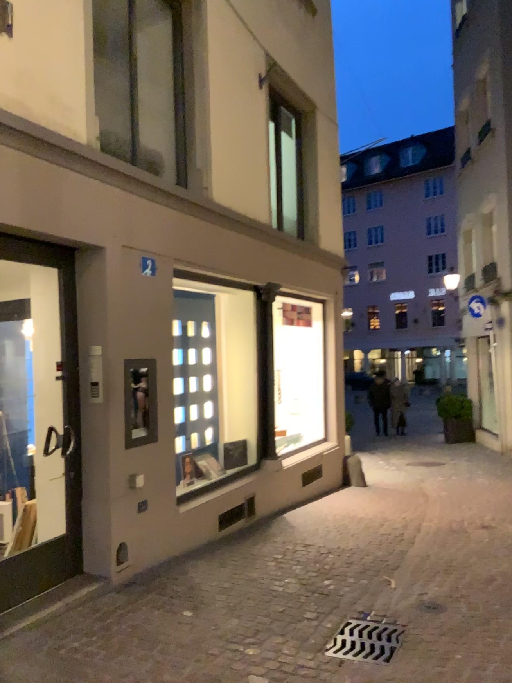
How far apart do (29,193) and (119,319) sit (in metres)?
1.19

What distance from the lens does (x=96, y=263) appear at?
14.3 feet

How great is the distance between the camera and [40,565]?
13.2ft

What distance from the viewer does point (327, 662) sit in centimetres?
318

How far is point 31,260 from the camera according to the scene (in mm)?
4074

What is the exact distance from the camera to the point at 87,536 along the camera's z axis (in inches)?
172

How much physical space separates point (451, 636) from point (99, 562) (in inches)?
92.9

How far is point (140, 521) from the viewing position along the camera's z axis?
15.4ft

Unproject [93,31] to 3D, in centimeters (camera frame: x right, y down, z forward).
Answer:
(-112, -213, 428)

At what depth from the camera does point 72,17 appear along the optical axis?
4.14 meters

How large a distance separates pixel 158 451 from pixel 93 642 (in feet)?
5.52

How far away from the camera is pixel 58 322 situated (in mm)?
4638

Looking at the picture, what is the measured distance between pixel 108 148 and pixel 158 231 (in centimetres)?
76

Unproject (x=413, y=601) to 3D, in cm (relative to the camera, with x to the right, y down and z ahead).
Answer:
(105, 174, 413)

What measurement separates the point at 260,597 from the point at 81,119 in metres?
3.44

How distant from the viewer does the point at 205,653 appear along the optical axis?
10.7ft

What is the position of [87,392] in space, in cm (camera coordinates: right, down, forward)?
(-119, 36, 436)
